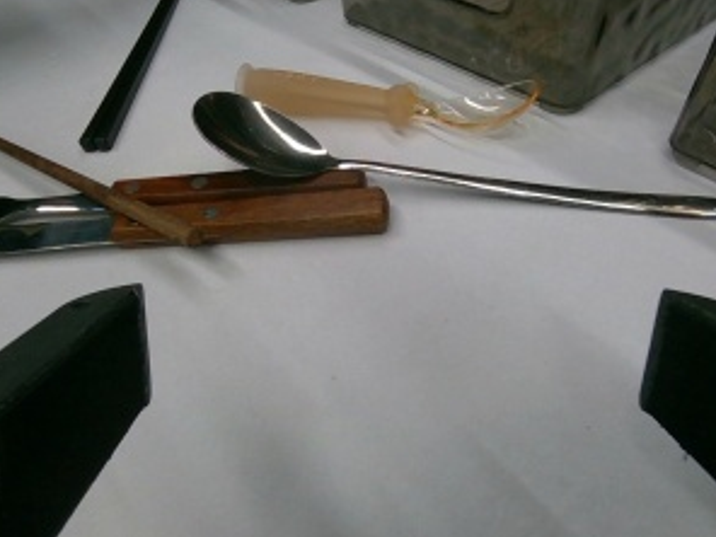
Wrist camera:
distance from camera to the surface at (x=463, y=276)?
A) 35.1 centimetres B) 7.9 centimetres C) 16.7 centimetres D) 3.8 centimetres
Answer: C
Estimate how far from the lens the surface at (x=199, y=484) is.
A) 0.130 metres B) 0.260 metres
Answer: A
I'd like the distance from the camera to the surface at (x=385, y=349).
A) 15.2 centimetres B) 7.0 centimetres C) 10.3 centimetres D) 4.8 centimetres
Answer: A
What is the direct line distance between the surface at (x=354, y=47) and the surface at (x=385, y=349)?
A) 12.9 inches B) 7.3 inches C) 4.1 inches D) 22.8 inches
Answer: B
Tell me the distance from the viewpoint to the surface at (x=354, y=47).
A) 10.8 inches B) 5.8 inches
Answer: A
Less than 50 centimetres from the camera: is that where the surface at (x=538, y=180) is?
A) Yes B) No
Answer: A
